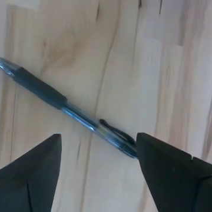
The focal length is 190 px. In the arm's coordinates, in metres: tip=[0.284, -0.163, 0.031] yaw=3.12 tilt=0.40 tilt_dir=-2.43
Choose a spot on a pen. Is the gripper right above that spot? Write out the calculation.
Pen: at (65, 107)
Spot straight below the gripper: (76, 124)
Error right in the image ≈ -0.010 m
Error up in the image ≈ 0.016 m
Image right, in the arm's axes = (cos(yaw), sin(yaw)) = (cos(3.12), sin(3.12)) = (-1.000, 0.022)
Image up, in the arm's axes = (-sin(yaw), cos(yaw)) = (-0.022, -1.000)
Move = error right × image right + error up × image up = -0.010 × (-1.000, 0.022) + 0.016 × (-0.022, -1.000) = (0.010, -0.016) m
Goal = tip + move = (0.284, -0.163) + (0.010, -0.016) = (0.294, -0.179) m
Length of the move = √(0.010² + (-0.016)²) = 0.019 m
Lined up (within 0.02 m)? 0.019 < 0.02, so yes
